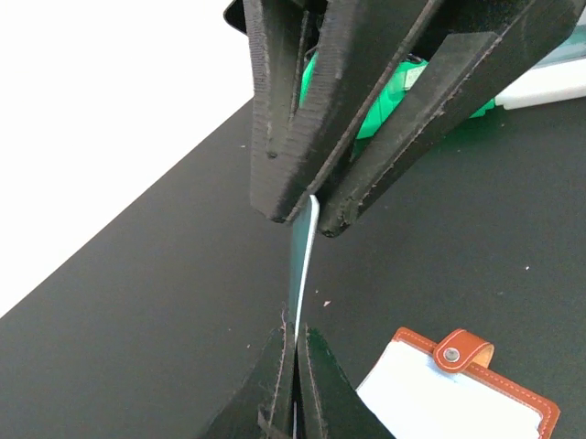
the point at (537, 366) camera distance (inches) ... 9
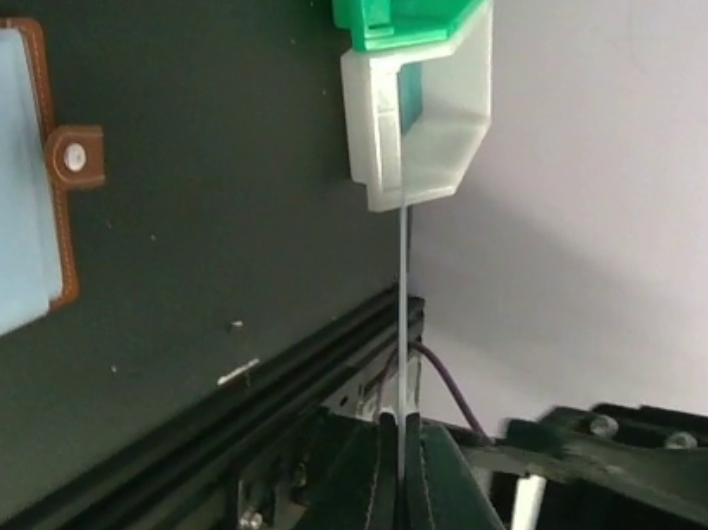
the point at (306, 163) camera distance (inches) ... 18
